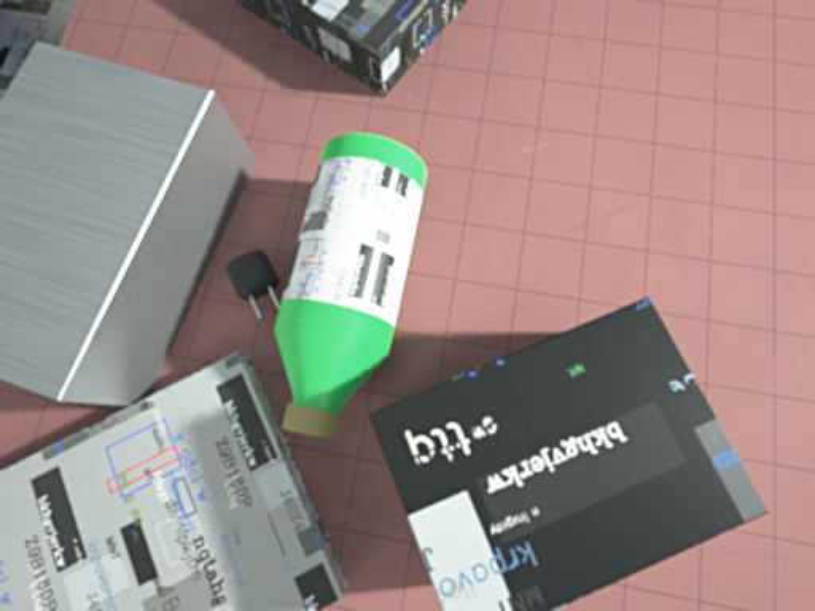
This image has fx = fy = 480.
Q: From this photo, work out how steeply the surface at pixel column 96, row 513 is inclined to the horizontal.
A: 0 degrees.
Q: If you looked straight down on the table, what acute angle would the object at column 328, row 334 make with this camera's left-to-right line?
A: 79 degrees.
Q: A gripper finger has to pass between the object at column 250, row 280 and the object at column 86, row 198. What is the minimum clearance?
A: 2 cm.
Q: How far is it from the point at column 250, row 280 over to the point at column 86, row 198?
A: 9 cm.
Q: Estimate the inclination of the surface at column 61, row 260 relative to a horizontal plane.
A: 0 degrees.
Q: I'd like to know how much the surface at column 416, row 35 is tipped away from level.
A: 90 degrees.
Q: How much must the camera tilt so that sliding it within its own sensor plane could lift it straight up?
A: 76 degrees.
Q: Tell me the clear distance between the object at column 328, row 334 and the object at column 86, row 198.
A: 6 cm.
